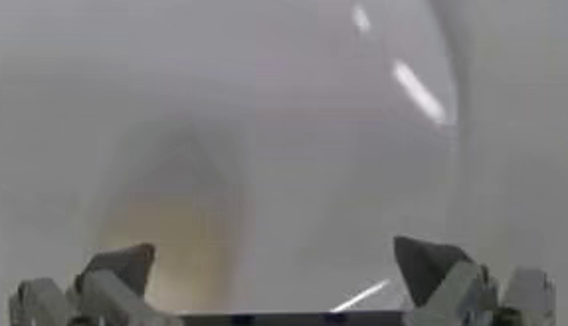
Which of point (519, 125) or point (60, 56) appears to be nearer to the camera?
point (60, 56)

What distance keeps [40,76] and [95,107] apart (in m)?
0.036

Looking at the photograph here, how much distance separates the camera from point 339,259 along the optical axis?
0.409 meters

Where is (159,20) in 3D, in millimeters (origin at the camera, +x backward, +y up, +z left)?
(-381, 85, 74)

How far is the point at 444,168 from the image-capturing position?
406mm

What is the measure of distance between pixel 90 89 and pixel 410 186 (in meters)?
0.202

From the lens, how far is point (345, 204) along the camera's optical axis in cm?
40.7

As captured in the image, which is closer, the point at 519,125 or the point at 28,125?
the point at 28,125

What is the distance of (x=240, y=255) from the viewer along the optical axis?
39.9 centimetres

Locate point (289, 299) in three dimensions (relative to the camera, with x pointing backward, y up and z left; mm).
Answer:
(-406, -83, -3)

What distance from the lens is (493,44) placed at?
426mm

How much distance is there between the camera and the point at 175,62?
38.5 centimetres

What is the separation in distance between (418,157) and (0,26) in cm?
25.8

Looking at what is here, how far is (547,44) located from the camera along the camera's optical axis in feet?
1.422

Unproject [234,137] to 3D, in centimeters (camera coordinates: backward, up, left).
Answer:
(-39.5, 1.6, 3.0)

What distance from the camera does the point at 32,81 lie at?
0.368 metres

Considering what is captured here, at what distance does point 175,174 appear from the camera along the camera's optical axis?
1.278 ft

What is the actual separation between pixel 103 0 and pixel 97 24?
0.047 ft

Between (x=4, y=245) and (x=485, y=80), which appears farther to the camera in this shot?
(x=485, y=80)

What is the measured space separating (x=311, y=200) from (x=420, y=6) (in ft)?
0.442

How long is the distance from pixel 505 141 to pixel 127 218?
246mm
